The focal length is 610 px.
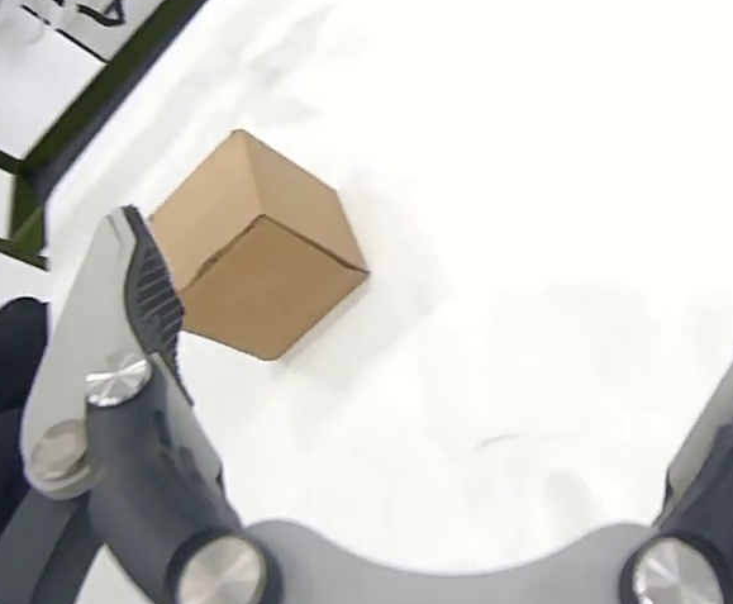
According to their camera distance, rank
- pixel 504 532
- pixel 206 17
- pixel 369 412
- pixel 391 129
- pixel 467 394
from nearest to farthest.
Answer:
pixel 504 532
pixel 467 394
pixel 369 412
pixel 391 129
pixel 206 17

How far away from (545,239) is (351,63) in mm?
246

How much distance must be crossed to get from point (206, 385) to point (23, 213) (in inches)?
32.78

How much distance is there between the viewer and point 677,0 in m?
0.263

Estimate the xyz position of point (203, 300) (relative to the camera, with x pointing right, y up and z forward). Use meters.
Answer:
(-0.083, 0.003, 0.338)

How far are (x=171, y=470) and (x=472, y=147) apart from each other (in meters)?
0.287

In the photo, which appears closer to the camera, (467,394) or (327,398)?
(467,394)

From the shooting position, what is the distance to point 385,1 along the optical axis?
1.467 feet

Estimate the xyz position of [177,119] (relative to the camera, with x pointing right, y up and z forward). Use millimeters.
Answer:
(-188, 181, 613)

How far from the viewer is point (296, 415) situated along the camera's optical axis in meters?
0.365

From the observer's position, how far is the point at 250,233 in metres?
0.313

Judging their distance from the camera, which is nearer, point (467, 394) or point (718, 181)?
point (718, 181)

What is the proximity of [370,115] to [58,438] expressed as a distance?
1.155 feet

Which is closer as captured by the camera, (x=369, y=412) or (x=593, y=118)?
(x=593, y=118)

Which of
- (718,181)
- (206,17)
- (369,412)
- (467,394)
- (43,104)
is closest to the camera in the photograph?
(718,181)

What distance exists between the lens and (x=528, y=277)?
281mm

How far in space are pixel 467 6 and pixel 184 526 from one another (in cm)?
38.6

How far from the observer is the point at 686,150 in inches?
9.46

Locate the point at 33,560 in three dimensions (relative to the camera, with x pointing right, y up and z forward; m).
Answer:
(-0.041, -0.032, 0.090)

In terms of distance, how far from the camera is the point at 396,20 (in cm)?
42.6

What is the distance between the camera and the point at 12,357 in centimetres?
92.1

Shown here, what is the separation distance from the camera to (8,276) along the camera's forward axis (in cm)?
231.9

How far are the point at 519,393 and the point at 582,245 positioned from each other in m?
0.071
